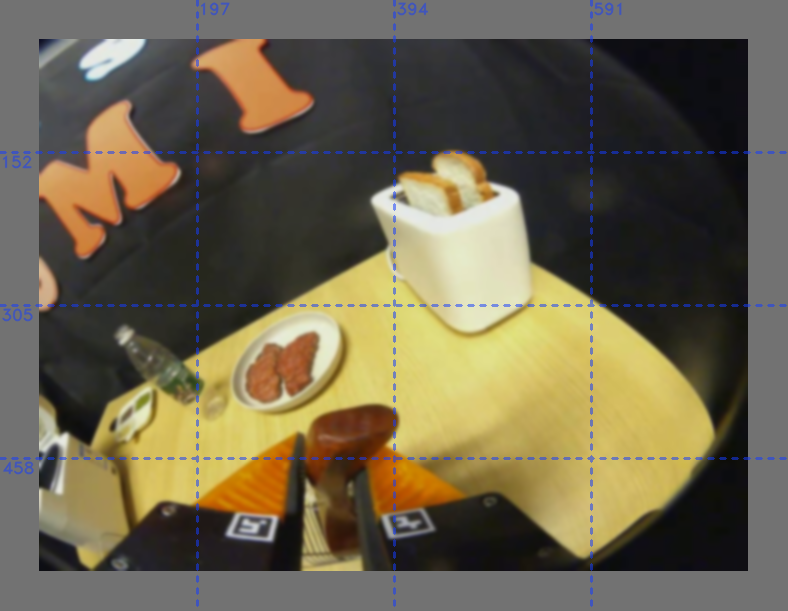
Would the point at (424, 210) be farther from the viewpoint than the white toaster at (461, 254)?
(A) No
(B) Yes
B
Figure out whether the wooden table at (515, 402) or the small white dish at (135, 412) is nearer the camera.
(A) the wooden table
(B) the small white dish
A
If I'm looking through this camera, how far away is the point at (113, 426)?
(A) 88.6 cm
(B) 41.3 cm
B
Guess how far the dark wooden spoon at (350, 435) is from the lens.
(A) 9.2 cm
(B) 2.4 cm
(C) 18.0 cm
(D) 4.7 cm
A
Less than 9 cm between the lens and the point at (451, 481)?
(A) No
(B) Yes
A
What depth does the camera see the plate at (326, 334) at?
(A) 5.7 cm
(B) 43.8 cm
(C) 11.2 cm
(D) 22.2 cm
B
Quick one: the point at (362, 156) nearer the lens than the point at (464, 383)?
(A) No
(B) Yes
A
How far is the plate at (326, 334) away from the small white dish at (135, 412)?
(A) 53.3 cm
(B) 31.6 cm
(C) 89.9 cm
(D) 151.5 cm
A
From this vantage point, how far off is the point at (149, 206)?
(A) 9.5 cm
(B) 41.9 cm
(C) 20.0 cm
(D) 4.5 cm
B
